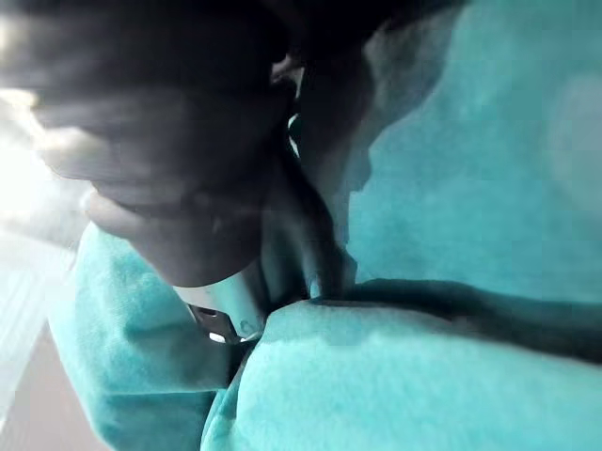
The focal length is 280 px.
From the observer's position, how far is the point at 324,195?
0.244ft

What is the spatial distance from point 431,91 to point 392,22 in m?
0.013

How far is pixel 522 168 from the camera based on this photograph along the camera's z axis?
46 mm

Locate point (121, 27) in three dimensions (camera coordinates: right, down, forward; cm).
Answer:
(-2.2, -2.7, 3.6)

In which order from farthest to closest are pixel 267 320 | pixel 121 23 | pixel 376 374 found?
pixel 267 320 > pixel 376 374 > pixel 121 23

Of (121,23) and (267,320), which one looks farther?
(267,320)

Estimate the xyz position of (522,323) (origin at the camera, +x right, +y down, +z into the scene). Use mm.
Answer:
(43, 16, 53)

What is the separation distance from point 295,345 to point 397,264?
0.103 feet

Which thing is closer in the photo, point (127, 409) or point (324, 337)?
point (324, 337)

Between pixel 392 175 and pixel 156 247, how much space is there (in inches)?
2.14

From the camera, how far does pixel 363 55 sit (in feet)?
0.177

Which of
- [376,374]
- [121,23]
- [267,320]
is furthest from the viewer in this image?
[267,320]

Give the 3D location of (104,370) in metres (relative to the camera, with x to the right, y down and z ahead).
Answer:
(-0.061, 0.044, 0.091)

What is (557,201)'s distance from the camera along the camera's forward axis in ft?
0.144

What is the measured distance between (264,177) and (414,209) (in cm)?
3.4

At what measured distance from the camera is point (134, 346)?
0.089 meters

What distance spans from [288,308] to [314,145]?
4.5 centimetres

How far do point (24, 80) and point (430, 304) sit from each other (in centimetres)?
8.0

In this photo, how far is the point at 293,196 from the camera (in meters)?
0.073

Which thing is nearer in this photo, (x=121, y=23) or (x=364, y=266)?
(x=121, y=23)

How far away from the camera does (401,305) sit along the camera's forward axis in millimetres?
66

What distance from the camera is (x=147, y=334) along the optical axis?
90 mm

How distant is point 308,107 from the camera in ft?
0.226
